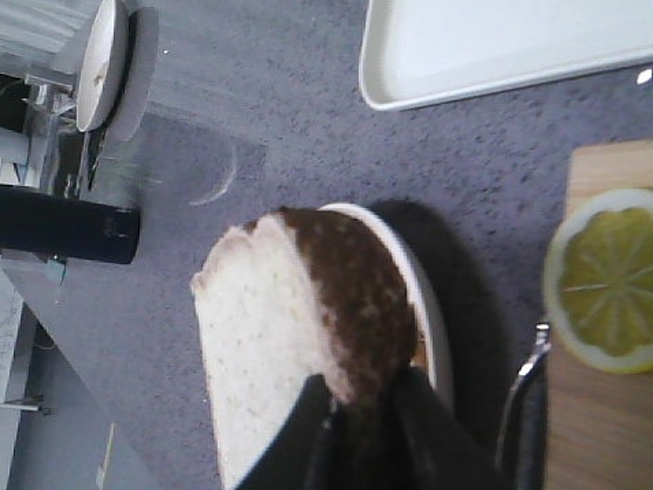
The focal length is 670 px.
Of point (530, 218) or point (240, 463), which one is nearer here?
point (240, 463)

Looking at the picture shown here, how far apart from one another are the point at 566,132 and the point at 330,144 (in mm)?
199

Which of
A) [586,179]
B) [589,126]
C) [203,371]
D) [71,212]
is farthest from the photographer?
[71,212]

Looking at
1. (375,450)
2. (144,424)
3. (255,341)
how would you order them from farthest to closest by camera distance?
(144,424) → (255,341) → (375,450)

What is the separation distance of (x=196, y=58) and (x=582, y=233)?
23.54 inches

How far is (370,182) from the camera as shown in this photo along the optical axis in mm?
389

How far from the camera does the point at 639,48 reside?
0.231 m

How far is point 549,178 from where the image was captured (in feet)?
0.885

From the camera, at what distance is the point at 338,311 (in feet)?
0.359

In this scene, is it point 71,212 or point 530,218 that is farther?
point 71,212

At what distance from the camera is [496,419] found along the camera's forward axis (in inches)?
10.72

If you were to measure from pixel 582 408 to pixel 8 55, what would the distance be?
2113 mm

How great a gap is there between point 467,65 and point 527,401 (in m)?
0.163

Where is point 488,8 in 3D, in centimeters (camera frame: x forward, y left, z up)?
(31.7, -7.7, 11.2)

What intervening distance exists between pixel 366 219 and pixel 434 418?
0.238 meters

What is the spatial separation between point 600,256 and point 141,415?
576 millimetres

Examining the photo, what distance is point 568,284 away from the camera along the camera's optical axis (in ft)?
0.746

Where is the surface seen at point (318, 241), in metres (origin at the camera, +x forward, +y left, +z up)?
(0.117, 0.001, 0.001)

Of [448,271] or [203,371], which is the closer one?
[448,271]

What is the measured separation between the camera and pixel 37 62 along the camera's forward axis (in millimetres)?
1998

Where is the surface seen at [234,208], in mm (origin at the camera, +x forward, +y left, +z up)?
(569, 77, 30)

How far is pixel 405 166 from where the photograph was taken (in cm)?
35.9

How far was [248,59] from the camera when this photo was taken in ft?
1.969
